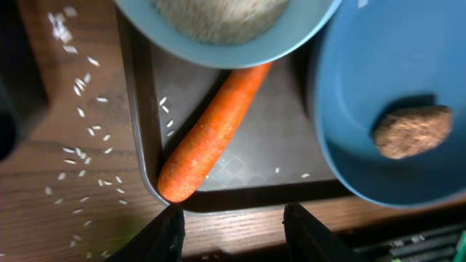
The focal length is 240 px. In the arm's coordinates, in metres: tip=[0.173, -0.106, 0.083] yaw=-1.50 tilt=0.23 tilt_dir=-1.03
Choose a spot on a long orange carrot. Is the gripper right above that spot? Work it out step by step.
Long orange carrot: at (188, 166)
Where the gripper would land: (212, 145)
Error right in the picture ≈ -0.016 m
Error up in the picture ≈ -0.015 m
Picture right, in the arm's axes = (cos(yaw), sin(yaw)) = (cos(-1.50), sin(-1.50)) = (0.071, -0.997)
Picture up, in the arm's axes = (-sin(yaw), cos(yaw)) = (0.997, 0.071)
Move = error right × picture right + error up × picture up = -0.016 × (0.071, -0.997) + (-0.015) × (0.997, 0.071) = (-0.016, 0.015) m
New position = tip + move = (0.173, -0.106) + (-0.016, 0.015) = (0.157, -0.091) m
Distance to move = √((-0.016)² + 0.015²) = 0.022 m
Lined up (within 0.02 m)? 0.022 ≥ 0.02, so no
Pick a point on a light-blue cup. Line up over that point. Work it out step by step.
Light-blue cup: at (306, 15)
Where the gripper would land: (212, 145)
Error right in the picture ≈ 0.052 m
Error up in the picture ≈ 0.080 m
Picture right, in the arm's axes = (cos(yaw), sin(yaw)) = (cos(-1.50), sin(-1.50)) = (0.071, -0.997)
Picture up, in the arm's axes = (-sin(yaw), cos(yaw)) = (0.997, 0.071)
Move = error right × picture right + error up × picture up = 0.052 × (0.071, -0.997) + 0.080 × (0.997, 0.071) = (0.083, -0.046) m
New position = tip + move = (0.173, -0.106) + (0.083, -0.046) = (0.256, -0.152) m
Distance to move = √(0.083² + (-0.046)²) = 0.095 m
Lined up before the move (within 0.02 m)? 0.095 ≥ 0.02, so no
